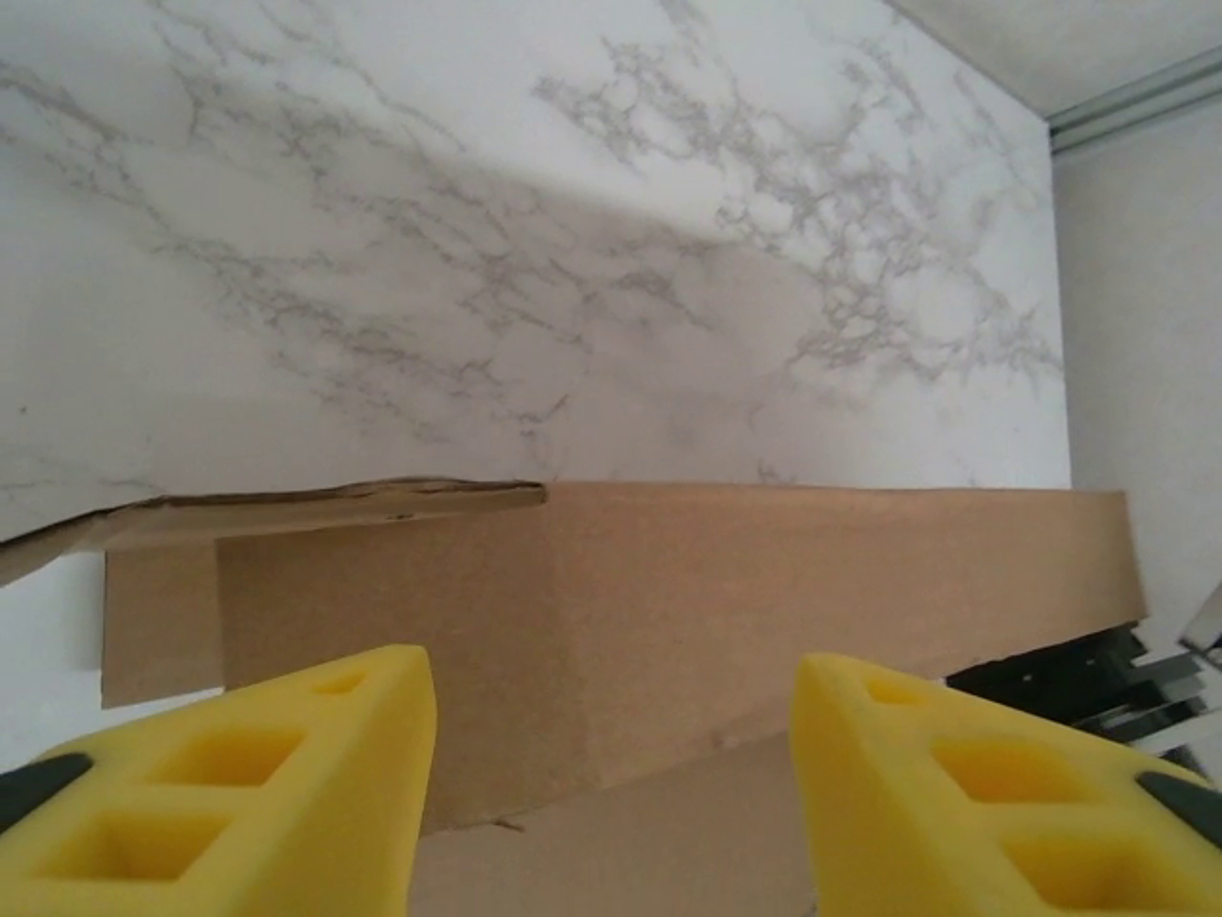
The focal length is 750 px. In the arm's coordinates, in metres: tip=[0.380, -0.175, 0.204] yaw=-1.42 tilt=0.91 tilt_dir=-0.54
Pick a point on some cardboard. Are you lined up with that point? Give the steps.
Cardboard: at (764, 591)
Going straight down, the gripper lands at: (477, 657)
Error right in the image ≈ 0.060 m
Error up in the image ≈ 0.010 m
Image right, in the arm's axes = (cos(yaw), sin(yaw)) = (cos(-1.42), sin(-1.42)) = (0.150, -0.989)
Image up, in the arm's axes = (-sin(yaw), cos(yaw)) = (0.989, 0.150)
Move = error right × image right + error up × image up = 0.060 × (0.150, -0.989) + 0.010 × (0.989, 0.150) = (0.019, -0.058) m
Goal = tip + move = (0.380, -0.175) + (0.019, -0.058) = (0.399, -0.233) m
Length of the move = √(0.019² + (-0.058)²) = 0.061 m
Lined up (within 0.02 m)? 0.061 ≥ 0.02, so no
